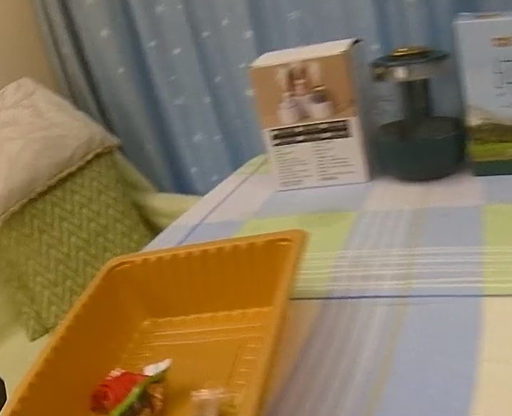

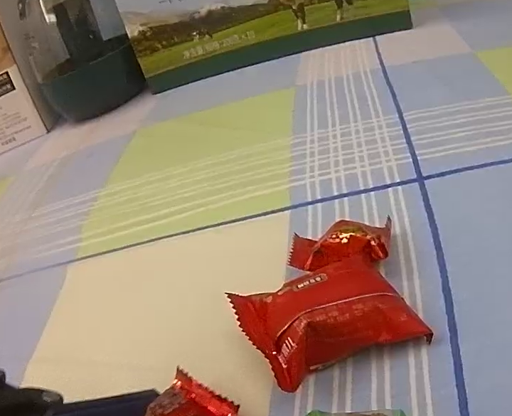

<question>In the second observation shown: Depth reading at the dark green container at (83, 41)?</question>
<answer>Close to 540 millimetres.</answer>
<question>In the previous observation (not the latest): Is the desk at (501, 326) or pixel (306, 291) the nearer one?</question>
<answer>The desk at (501, 326) is closest.</answer>
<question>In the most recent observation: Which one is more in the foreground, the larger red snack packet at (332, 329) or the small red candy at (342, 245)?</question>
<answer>It's the larger red snack packet.</answer>
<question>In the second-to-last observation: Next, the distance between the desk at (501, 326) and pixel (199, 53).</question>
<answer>1121 millimetres</answer>
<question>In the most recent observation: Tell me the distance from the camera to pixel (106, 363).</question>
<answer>243 millimetres from the camera.</answer>
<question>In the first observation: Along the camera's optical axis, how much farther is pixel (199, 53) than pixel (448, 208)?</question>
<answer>About 752 millimetres further away.</answer>
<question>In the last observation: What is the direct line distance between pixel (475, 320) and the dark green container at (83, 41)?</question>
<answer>That's roughly 498 millimetres.</answer>
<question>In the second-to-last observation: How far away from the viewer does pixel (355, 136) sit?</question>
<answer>Maybe 684 millimetres.</answer>
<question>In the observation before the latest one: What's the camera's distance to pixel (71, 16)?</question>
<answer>1505 millimetres, roughly.</answer>
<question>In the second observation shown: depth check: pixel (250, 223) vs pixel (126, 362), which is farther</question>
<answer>pixel (250, 223)</answer>
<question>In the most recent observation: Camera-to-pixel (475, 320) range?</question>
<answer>191 millimetres or so.</answer>
